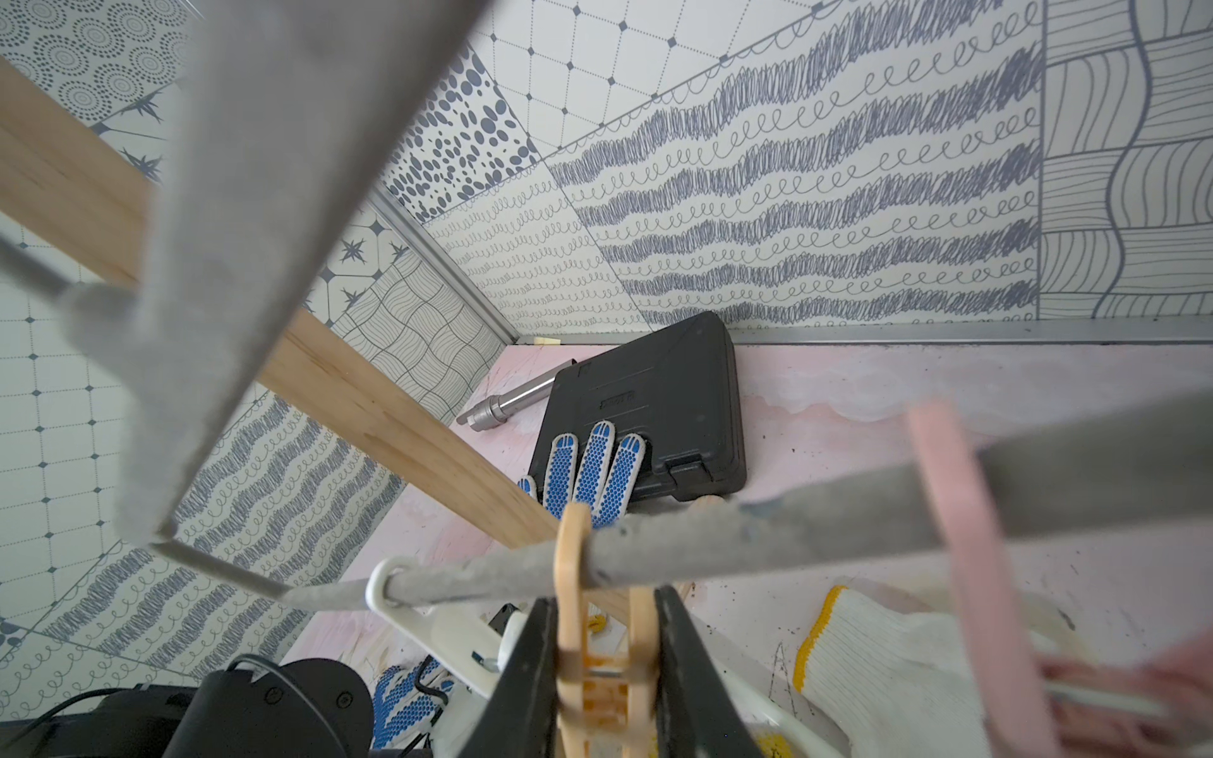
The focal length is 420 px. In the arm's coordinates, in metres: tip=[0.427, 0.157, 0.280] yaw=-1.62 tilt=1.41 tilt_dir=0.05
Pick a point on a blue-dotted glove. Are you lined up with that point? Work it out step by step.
Blue-dotted glove: pixel (604, 491)
Where the gripper would land if lowered straight down: (603, 612)
Error right in the image ≈ -0.121 m
Error up in the image ≈ 0.215 m
Image right, in the arm's axes = (cos(yaw), sin(yaw)) = (cos(-1.62), sin(-1.62)) = (-0.049, -0.999)
Image up, in the arm's axes = (-sin(yaw), cos(yaw)) = (0.999, -0.049)
Move = error right × image right + error up × image up = -0.121 × (-0.049, -0.999) + 0.215 × (0.999, -0.049) = (0.221, 0.110) m
New position = tip + move = (0.427, 0.157) + (0.221, 0.110) = (0.648, 0.267) m
Length of the move = √(0.221² + 0.110²) = 0.247 m
Lined up (within 0.02 m)? 0.247 ≥ 0.02, so no
